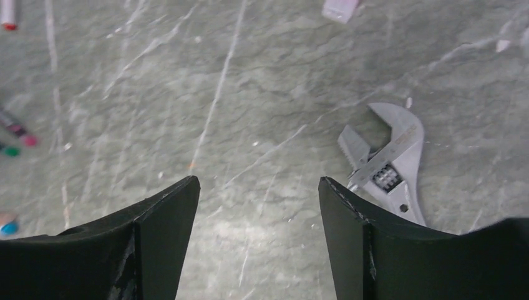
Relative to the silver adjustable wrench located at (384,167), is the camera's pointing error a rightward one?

no

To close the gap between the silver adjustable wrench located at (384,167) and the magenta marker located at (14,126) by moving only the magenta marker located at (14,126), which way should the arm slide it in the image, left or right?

right

